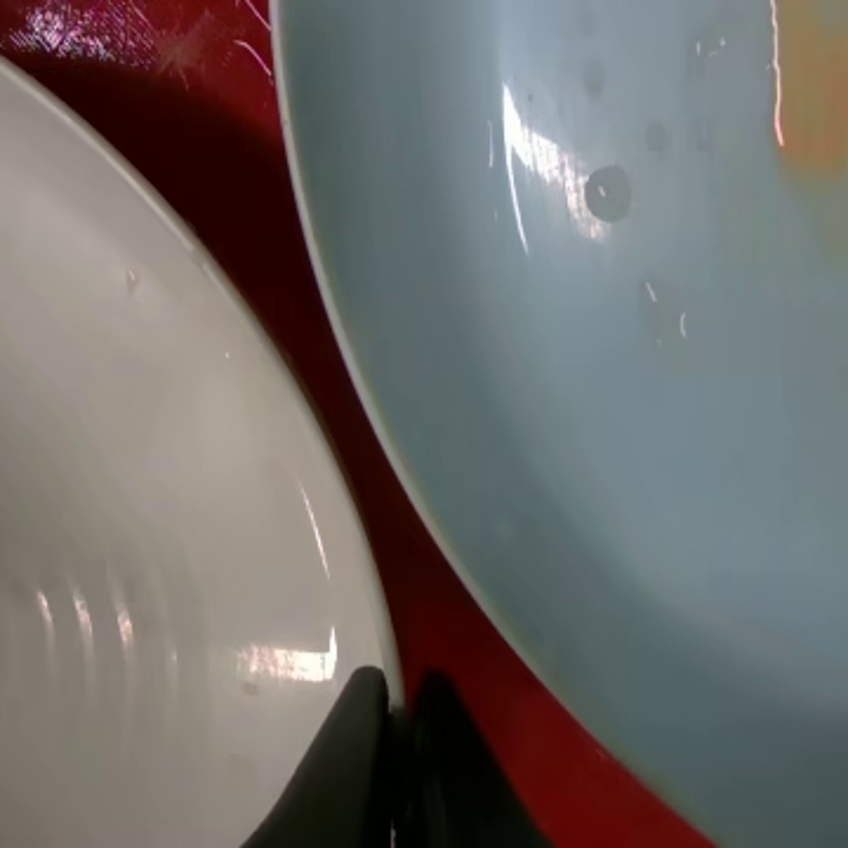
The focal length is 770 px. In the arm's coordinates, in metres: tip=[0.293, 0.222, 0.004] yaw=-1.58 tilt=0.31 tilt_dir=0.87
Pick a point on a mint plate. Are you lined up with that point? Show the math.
Mint plate: pixel (785, 448)
Spot straight below the gripper: (413, 668)
Error right in the image ≈ 0.042 m
Error up in the image ≈ 0.035 m
Image right, in the arm's axes = (cos(yaw), sin(yaw)) = (cos(-1.58), sin(-1.58)) = (-0.009, -1.000)
Image up, in the arm's axes = (-sin(yaw), cos(yaw)) = (1.000, -0.009)
Move = error right · image right + error up · image up = 0.042 · (-0.009, -1.000) + 0.035 · (1.000, -0.009) = (0.035, -0.042) m
New position = tip + move = (0.293, 0.222) + (0.035, -0.042) = (0.328, 0.180) m
Length of the move = √(0.035² + (-0.042)²) = 0.055 m
Lined up (within 0.02 m)? 0.055 ≥ 0.02, so no
